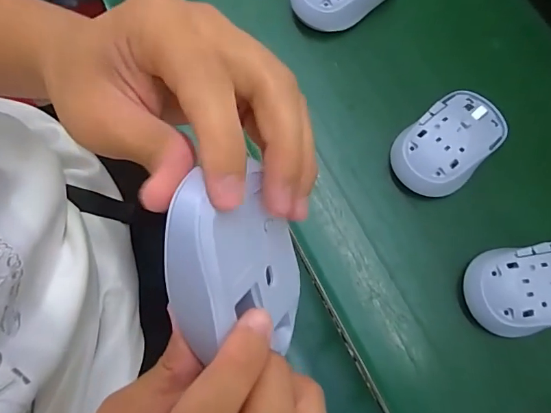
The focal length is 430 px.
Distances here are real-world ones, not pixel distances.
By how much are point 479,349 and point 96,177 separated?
1.286ft

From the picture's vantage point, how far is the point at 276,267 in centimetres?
18.8

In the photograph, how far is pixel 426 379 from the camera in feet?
1.012

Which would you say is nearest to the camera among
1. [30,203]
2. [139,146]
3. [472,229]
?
[139,146]

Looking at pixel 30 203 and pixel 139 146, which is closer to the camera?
pixel 139 146

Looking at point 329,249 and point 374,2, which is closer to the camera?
point 329,249

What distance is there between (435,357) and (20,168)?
37.1 cm

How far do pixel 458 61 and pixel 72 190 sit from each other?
0.389 metres

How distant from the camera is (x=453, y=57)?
38.6 centimetres

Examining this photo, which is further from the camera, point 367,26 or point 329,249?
point 367,26

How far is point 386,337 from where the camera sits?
0.323 meters

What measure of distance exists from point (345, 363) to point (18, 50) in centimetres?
28.2

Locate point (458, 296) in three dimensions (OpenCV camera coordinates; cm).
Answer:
(13.9, 6.9, 32.4)

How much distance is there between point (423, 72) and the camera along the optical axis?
38.9 centimetres

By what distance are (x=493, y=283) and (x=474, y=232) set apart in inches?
1.84

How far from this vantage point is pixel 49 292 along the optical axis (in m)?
0.346

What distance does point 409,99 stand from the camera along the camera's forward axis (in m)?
0.381

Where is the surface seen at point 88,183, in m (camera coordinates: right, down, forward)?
(-0.193, -0.023, 0.455)

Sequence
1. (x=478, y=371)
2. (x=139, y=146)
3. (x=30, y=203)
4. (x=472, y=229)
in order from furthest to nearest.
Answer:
(x=30, y=203), (x=472, y=229), (x=478, y=371), (x=139, y=146)

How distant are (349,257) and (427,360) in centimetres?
9.4

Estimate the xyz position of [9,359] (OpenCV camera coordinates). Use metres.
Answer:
(-0.173, 0.100, 0.289)

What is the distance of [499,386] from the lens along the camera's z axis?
301 mm

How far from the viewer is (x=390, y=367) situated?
0.315 meters
